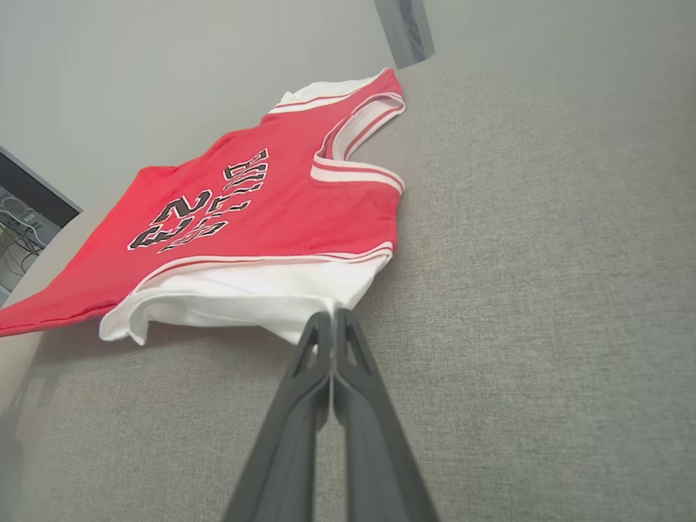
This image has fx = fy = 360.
Q1. What is the direct line distance between the surface at <66, 98> and the surface at <517, 373>?
A: 1.799 meters
B: 0.558 meters
C: 3.230 meters
D: 1.002 meters
A1. D

Q2. Who is nearer to the camera, the surface at <234, 212> or the surface at <504, 256>?
A: the surface at <504, 256>
B: the surface at <234, 212>
A2. A

Q3. What's the camera's distance to the surface at <66, 98>?
A: 0.760 meters
B: 0.278 meters
C: 0.460 meters
A3. A

Q4. Which lies at a shorter distance from the camera: the surface at <498, 75> or the surface at <517, 373>?
A: the surface at <498, 75>
B: the surface at <517, 373>
A4. B

Q5. Estimate depth: the surface at <659, 359>.
A: 0.220 meters
B: 0.149 meters
A5. B

Q6. Please report the distance between the lens and the surface at <463, 357>.
A: 0.348 meters
B: 0.671 meters
C: 0.180 meters
D: 0.093 meters
A6. C

